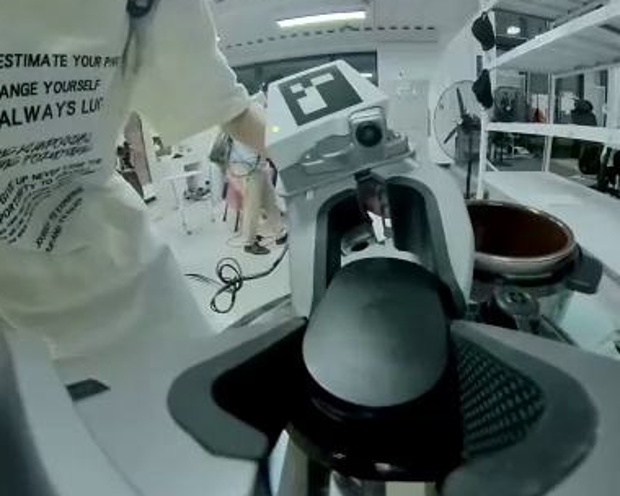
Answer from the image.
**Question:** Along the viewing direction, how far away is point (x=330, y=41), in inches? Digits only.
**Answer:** 150.9

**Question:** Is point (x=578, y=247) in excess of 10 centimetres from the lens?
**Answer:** Yes.

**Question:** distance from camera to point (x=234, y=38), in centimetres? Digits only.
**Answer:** 374.2

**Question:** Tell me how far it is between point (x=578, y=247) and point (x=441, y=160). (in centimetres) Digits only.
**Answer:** 449.6

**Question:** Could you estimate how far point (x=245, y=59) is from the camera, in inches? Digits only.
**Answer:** 172.9

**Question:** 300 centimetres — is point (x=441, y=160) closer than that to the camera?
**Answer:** No.

